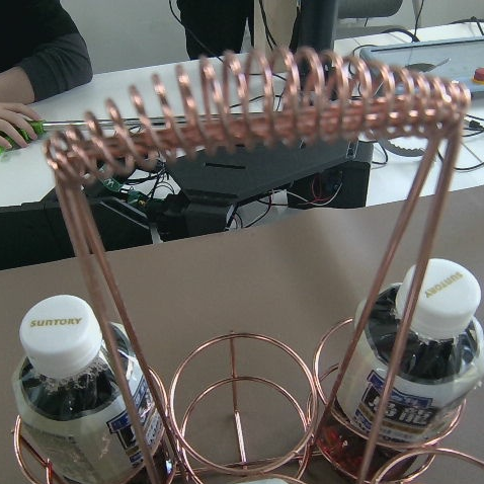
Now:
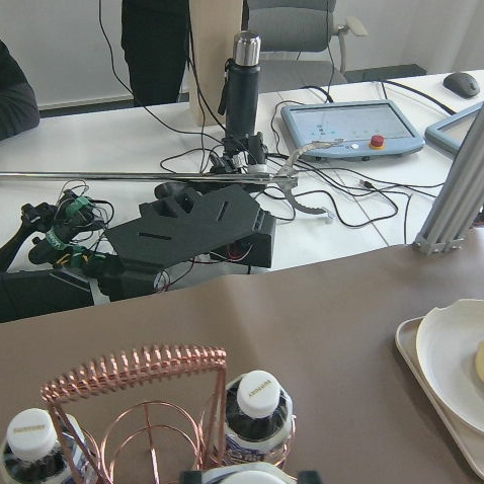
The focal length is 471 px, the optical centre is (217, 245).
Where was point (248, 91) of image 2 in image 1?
[324, 24]
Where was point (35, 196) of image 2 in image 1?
hidden
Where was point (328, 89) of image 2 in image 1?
[414, 31]
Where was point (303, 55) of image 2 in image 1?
[371, 20]
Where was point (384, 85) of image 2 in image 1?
[480, 24]
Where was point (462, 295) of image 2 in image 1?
out of view
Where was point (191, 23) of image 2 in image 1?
out of view
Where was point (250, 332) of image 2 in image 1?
[352, 272]
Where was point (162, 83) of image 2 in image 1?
[222, 40]
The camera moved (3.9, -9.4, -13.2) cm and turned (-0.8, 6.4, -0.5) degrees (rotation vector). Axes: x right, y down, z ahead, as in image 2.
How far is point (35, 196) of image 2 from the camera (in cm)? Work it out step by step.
Same point in image 1: hidden, so can't triangulate
Estimated depth ≈ 95.1 cm
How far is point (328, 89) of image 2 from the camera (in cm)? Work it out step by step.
Same point in image 1: (414, 31)
Lens distortion: small
With the camera's turn undone = (414, 31) rotated by (0.8, -6.4, 0.5) degrees = (358, 33)
Parallax in y = 33 − 89 = -56 px
Pixels from centre = 33 − 245 = -212 px
Depth = (focal length × move down − pixels from centre × move ahead) ÷ parallax = (471 × (-9.4) − (-212) × (-13.2)) ÷ (-56) = (-4427.4 − 2798.4) ÷ (-56) = -7225.8 ÷ (-56) = 129.0 cm
